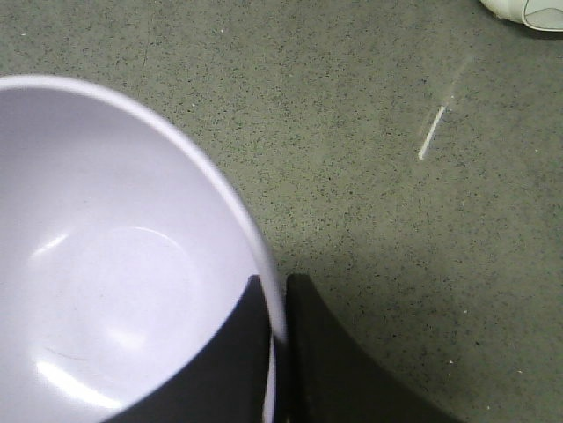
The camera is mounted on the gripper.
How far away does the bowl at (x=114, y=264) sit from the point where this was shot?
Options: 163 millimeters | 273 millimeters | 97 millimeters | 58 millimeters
163 millimeters
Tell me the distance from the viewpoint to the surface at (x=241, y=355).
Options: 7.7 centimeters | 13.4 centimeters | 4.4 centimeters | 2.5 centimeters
7.7 centimeters
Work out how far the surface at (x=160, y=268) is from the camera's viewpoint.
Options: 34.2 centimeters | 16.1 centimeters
16.1 centimeters
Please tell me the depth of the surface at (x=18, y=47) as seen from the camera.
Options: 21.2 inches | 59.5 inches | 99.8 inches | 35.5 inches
21.2 inches
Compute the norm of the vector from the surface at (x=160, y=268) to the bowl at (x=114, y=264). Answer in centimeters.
1.8 centimeters
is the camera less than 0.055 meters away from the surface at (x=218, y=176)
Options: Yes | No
No
